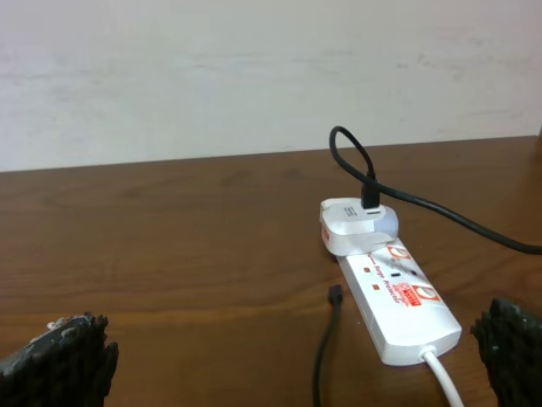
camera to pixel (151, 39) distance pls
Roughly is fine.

approximately 528 mm

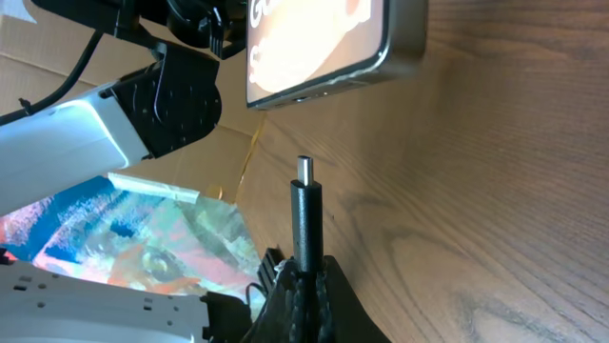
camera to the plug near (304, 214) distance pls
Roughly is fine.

approximately 85 mm

